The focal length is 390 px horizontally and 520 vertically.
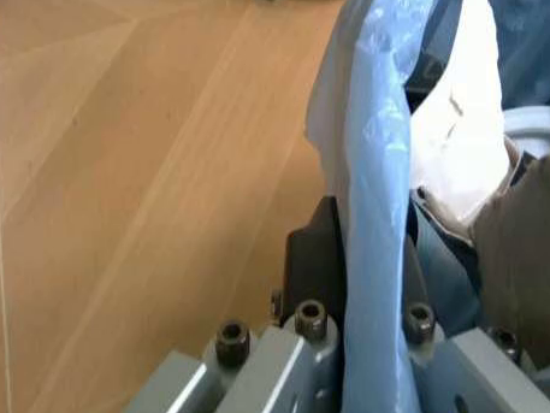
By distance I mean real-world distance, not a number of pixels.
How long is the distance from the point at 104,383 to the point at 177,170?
0.204 metres

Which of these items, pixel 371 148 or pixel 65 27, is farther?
pixel 65 27

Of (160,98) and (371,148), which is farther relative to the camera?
(160,98)

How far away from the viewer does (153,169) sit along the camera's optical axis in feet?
1.680

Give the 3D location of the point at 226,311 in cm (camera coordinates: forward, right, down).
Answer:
(44.4, -5.3, 8.9)

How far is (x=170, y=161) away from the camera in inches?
20.29

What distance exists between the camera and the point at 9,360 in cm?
43.0

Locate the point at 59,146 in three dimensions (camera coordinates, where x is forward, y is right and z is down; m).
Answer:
(0.525, -0.274, -0.057)

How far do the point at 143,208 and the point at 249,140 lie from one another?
0.149 metres

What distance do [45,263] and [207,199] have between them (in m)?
0.189

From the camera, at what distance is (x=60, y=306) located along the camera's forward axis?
1.471ft

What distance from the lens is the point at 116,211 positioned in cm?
49.0

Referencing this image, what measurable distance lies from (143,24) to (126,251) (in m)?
0.278

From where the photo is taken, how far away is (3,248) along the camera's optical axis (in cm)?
47.5

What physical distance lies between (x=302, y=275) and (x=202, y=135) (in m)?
0.445

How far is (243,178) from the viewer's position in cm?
50.8

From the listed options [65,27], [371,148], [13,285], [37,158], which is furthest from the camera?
[65,27]

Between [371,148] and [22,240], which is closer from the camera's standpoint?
[371,148]

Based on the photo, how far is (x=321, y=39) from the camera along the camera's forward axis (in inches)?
23.57

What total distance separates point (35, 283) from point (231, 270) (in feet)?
0.716

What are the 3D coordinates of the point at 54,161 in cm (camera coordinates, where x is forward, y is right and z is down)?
(51.6, -27.6, -4.2)

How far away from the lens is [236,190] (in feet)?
1.645

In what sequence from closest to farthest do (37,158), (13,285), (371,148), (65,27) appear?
(371,148)
(13,285)
(37,158)
(65,27)
